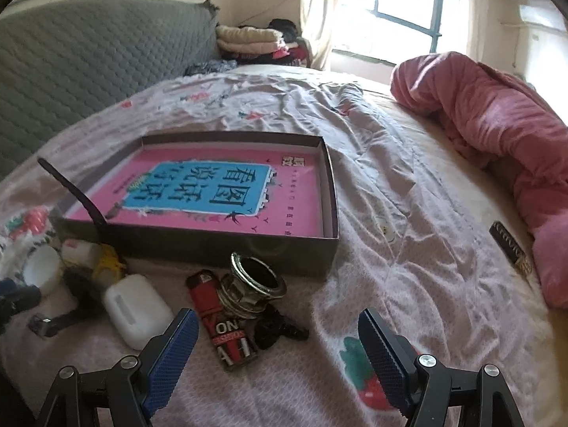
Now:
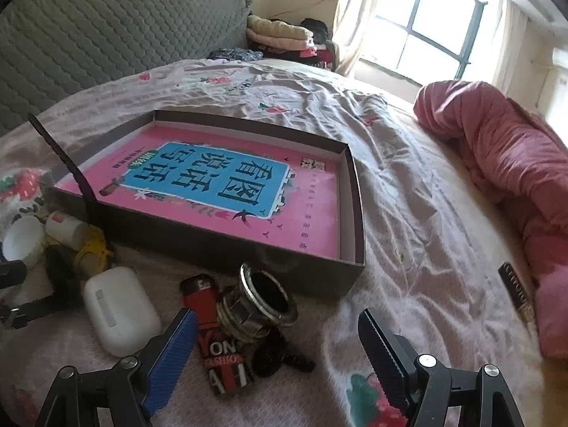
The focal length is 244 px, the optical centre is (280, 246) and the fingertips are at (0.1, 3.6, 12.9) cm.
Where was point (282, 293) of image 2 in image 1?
[271, 273]
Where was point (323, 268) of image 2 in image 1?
[306, 249]
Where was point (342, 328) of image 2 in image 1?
[330, 297]
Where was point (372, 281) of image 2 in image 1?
[352, 253]
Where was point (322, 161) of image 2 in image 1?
[301, 157]
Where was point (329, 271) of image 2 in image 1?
[312, 250]
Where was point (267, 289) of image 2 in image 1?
[258, 272]
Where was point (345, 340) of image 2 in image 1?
[333, 306]
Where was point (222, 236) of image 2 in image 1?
[217, 236]
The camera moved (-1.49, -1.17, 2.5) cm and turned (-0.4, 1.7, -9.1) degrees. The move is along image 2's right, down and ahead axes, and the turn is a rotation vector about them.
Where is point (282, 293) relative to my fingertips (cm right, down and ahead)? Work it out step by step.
Match in image 1: (271, 273)
Lens distortion: small
Without the rotation = (271, 273) rotated by (0.4, -1.7, 9.1) degrees = (260, 269)
Disparity in y = 269 − 293 = -24 px
Pixels from centre = 269 − 246 = 23 px
Depth = (focal length × move down − pixels from centre × move ahead) ÷ disparity = (244 × (-1.17) − 23 × 2.5) ÷ (-24) = (-285.48 − 57.5) ÷ (-24) = -342.98 ÷ (-24) = 14.3 cm
Right of the camera = (x − centre x) × depth ÷ focal length = (282 − 280) × 14.3 ÷ 244 = 0.1 cm
Down from the camera = (y − centre y) × depth ÷ focal length = (293 − 246) × 14.3 ÷ 244 = 2.8 cm
From the fingertips = (right, down, depth) − fingertips = (0.1, 2.8, 14.3) − (0.1, 3.6, 12.9) = (0.0, -0.8, 1.4) cm
Between the fingers? maybe
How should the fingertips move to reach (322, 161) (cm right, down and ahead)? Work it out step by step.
Match in image 1: (301, 157)
Lens distortion: too large to triangulate
Depth by eye ≈ 30.5 cm
Right of the camera ≈ 5.6 cm
Down from the camera ≈ -11.2 cm
From the fingertips = (right, down, depth) − fingertips = (5.6, -11.2, 30.5) − (0.1, 3.6, 12.9) = (5.5, -14.8, 17.6) cm
Between the fingers? no
